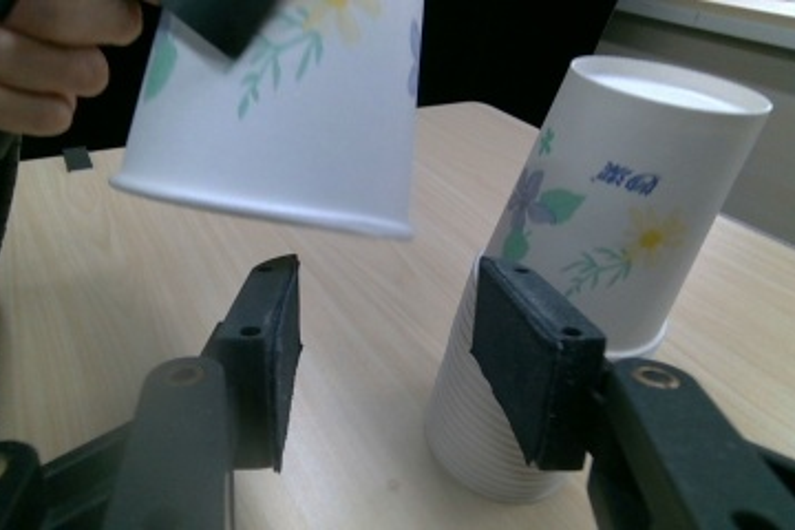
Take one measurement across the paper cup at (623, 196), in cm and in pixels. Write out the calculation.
True size ≈ 5.5 cm
Edge pixels: (533, 153), (704, 235)
Size in pixels = √((704 − 533)² + (235 − 153)²) = 190 px
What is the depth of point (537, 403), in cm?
8.0
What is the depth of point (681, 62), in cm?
130.3
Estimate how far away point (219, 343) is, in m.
0.077
